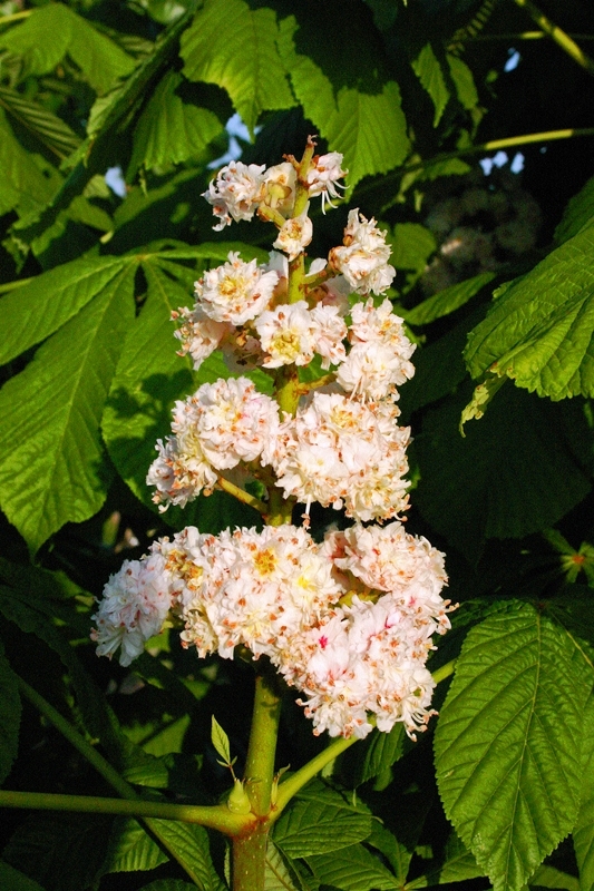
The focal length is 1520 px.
In the real world, how long is the cluster of buds near (303,460)? 17.6 centimeters
How wide does the dark green leaf near (499,468) measure? 7.5 centimeters
Which one is more distant from the lens: the dark green leaf near (499,468) or the cluster of buds near (303,460)? the dark green leaf
